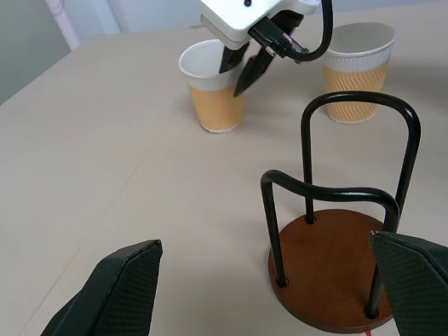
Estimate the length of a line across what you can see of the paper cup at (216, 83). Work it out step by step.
True size ≈ 10.6 cm
Endpoints: (201, 42), (233, 127)
Size in pixels = √((233 − 201)² + (127 − 42)²) = 91 px
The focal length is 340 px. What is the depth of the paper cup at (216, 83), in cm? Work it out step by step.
Depth = focal length × true size / size in pixels = 340 × 10.6 / 91 = 39.6 cm
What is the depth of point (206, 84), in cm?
34.3
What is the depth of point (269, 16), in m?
0.254
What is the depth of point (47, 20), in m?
0.823
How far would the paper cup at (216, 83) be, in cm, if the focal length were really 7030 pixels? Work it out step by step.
Depth = focal length × true size / size in pixels = 7030 × 10.6 / 91 = 818.9 cm
